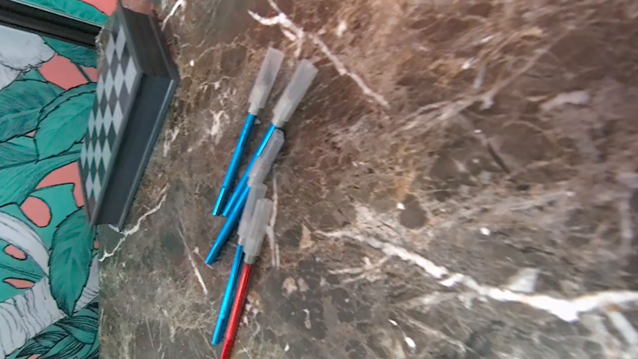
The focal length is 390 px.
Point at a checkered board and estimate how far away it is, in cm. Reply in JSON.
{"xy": [137, 84], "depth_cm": 39.2}
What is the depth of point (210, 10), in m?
0.362
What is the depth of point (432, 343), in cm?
18.8
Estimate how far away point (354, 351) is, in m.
0.224
